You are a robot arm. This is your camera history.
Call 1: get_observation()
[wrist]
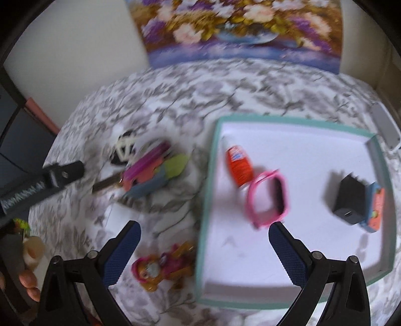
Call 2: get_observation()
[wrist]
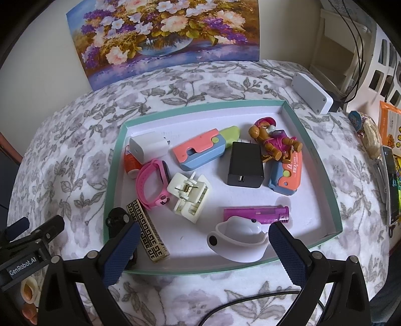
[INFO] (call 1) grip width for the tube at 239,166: 1.1 inches
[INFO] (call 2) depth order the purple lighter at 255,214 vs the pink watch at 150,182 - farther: the pink watch
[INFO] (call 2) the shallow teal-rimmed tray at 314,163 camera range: 7.1 inches
